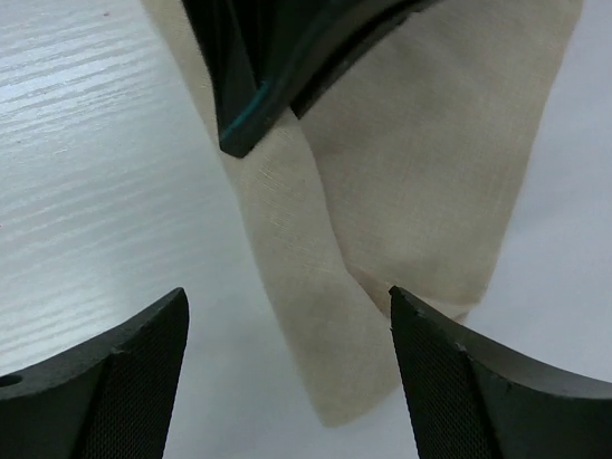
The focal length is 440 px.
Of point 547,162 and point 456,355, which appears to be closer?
point 456,355

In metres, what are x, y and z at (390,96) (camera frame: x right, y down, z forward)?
(0.041, -0.064, 0.213)

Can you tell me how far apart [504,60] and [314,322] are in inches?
6.62

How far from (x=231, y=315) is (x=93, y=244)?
6.7 cm

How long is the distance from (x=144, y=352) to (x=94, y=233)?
0.312 feet

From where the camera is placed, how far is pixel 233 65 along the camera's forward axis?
0.148 meters

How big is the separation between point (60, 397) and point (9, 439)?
0.012 metres

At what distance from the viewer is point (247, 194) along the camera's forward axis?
178 millimetres

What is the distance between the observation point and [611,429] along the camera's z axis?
49 millimetres

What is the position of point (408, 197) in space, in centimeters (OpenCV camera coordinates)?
(5.1, -1.6, 21.9)

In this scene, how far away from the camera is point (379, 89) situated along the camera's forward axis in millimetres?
211

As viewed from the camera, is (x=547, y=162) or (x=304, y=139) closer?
(x=304, y=139)

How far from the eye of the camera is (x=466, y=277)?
231 millimetres

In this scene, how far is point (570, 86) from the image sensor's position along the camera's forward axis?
0.244 meters

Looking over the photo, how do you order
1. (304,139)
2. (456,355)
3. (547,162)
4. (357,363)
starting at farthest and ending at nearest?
1. (547,162)
2. (357,363)
3. (304,139)
4. (456,355)

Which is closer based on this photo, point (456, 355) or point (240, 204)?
point (456, 355)

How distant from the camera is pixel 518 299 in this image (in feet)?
0.792

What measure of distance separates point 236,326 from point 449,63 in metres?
0.167

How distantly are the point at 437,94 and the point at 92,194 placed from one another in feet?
0.554

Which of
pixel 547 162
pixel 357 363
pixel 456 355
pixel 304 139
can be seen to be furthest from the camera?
pixel 547 162

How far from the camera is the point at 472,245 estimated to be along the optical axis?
0.231m

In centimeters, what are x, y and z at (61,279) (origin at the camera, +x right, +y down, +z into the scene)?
(-10.1, 2.1, 17.7)

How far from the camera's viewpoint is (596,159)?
25.2 centimetres
